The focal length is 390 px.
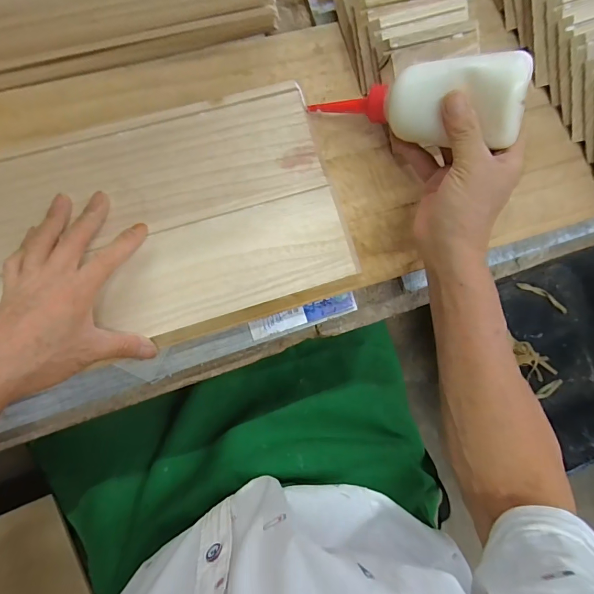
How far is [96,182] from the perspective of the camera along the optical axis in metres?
0.334

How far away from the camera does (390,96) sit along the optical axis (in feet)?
1.020

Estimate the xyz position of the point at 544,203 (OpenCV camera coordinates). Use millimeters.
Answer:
(249, -94, 388)

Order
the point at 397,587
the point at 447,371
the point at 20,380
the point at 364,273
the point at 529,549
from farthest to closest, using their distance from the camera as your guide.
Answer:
the point at 364,273 → the point at 447,371 → the point at 20,380 → the point at 529,549 → the point at 397,587

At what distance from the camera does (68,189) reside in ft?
1.085

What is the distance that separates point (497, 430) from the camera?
0.944 ft

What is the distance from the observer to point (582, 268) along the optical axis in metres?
1.081

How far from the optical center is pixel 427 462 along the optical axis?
45.2 cm

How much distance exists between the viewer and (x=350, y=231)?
362 millimetres

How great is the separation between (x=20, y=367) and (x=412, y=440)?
38.1 centimetres

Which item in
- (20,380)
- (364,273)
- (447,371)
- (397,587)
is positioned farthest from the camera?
(364,273)

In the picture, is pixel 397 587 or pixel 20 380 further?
pixel 20 380

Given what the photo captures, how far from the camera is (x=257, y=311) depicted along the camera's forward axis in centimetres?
34.9

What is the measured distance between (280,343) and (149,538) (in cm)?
22.5

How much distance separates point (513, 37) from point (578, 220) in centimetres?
20.0

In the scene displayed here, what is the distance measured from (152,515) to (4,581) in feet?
1.184

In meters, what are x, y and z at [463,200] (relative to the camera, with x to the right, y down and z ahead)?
(0.120, -0.070, 0.279)

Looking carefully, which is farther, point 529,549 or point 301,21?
point 301,21

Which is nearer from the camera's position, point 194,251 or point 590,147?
point 194,251

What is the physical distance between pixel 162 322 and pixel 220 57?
0.830 feet

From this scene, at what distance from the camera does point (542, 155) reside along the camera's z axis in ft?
1.275

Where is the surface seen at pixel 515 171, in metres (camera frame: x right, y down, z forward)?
(0.164, -0.094, 0.289)

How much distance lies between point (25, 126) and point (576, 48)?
0.507 meters
